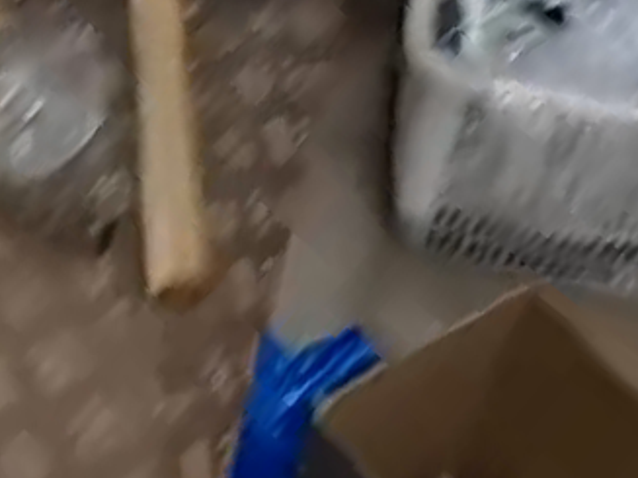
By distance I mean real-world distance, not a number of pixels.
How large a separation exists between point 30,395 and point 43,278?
52mm

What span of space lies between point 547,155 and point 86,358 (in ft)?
2.983

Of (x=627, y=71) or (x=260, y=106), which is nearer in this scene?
(x=260, y=106)

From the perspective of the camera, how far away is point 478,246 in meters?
1.460

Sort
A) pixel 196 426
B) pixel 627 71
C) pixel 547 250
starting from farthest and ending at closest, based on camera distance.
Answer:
pixel 627 71, pixel 547 250, pixel 196 426

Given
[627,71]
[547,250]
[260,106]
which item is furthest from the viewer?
[627,71]

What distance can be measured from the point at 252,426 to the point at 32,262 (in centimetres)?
61.1

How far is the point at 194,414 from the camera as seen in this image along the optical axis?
1.598 feet

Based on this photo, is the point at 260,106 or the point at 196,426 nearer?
the point at 196,426

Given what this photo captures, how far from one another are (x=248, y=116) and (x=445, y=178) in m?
0.800

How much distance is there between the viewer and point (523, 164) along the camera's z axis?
1345 millimetres

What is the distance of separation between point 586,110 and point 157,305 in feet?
2.729

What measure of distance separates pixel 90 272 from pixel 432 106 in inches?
35.05

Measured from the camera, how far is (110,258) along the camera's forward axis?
0.514 m

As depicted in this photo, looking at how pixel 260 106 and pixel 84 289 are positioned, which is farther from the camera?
pixel 260 106

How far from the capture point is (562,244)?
1431 millimetres

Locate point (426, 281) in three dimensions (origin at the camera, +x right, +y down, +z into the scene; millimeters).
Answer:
(126, 50, 1473)

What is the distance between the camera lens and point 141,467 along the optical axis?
0.461 metres

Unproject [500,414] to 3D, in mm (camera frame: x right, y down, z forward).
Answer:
(164, 160, 1153)

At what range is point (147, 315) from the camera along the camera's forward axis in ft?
1.646

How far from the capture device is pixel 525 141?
1.309 metres

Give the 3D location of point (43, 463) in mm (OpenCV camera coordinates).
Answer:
(-105, 86, 460)

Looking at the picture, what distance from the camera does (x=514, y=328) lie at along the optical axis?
3.648 feet
